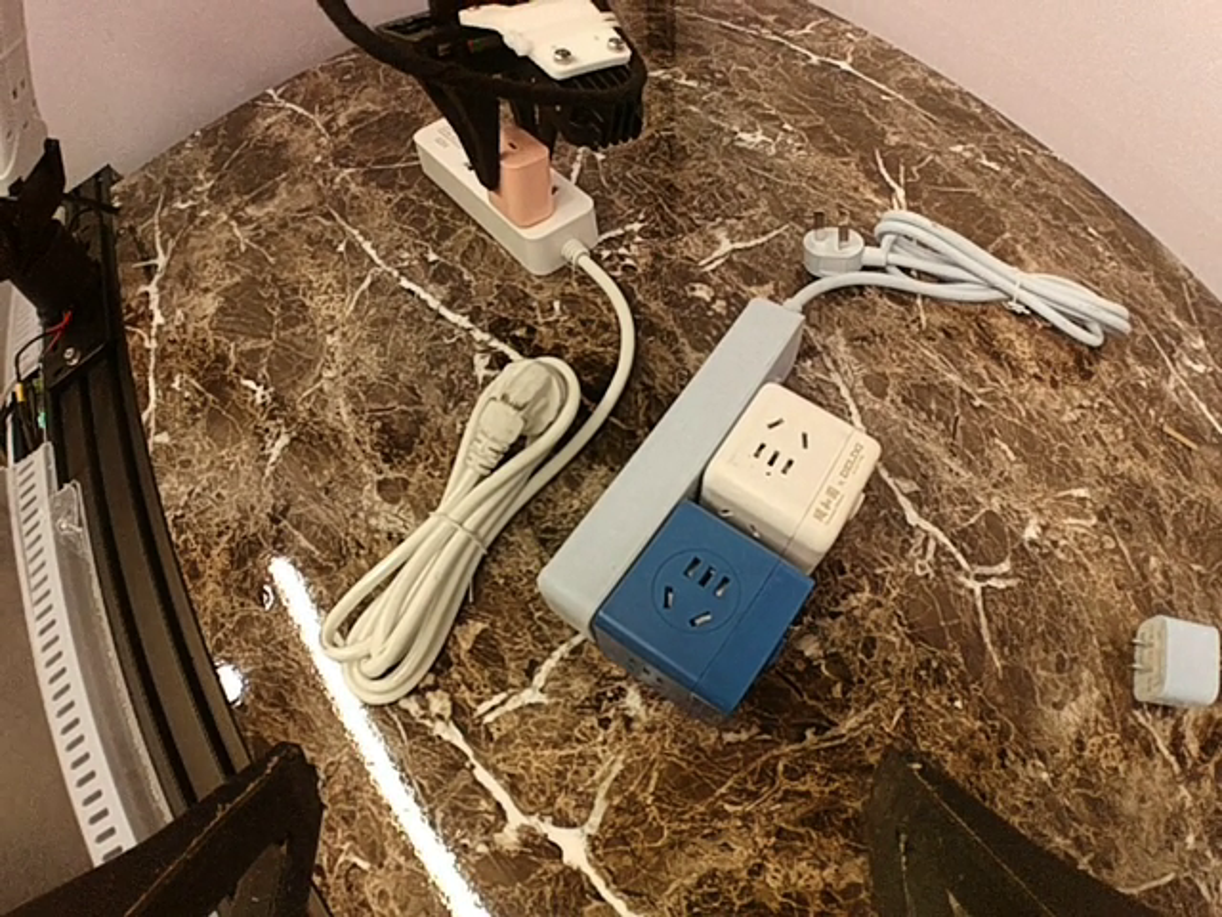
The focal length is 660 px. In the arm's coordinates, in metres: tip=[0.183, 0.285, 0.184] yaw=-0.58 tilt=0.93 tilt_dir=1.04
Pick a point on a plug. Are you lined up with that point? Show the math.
Plug: at (697, 619)
Where the gripper would land if lowered straight down: (620, 783)
Error right in the image ~ 0.029 m
Error up in the image ~ 0.056 m
Image right, in the arm's axes = (cos(yaw), sin(yaw)) = (cos(-0.58), sin(-0.58)) = (0.836, -0.548)
Image up, in the arm's axes = (-sin(yaw), cos(yaw)) = (0.548, 0.836)
Move = error right * image right + error up * image up = 0.029 * (0.836, -0.548) + 0.056 * (0.548, 0.836) = (0.055, 0.031) m
Target = tip + move = (0.183, 0.285) + (0.055, 0.031) = (0.238, 0.316) m
Length of the move = sqrt(0.055**2 + 0.031**2) = 0.063 m
Lined up (within 0.02 m)? 0.063 >= 0.02, so no
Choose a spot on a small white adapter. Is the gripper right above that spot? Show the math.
Small white adapter: at (787, 478)
Where the gripper would land if lowered straight down: (620, 783)
Error right in the image ~ 0.067 m
Error up in the image ~ 0.110 m
Image right, in the arm's axes = (cos(yaw), sin(yaw)) = (cos(-0.58), sin(-0.58)) = (0.836, -0.548)
Image up, in the arm's axes = (-sin(yaw), cos(yaw)) = (0.548, 0.836)
Move = error right * image right + error up * image up = 0.067 * (0.836, -0.548) + 0.110 * (0.548, 0.836) = (0.116, 0.055) m
Target = tip + move = (0.183, 0.285) + (0.116, 0.055) = (0.299, 0.340) m
Length of the move = sqrt(0.116**2 + 0.055**2) = 0.128 m
Lined up (within 0.02 m)? 0.128 >= 0.02, so no
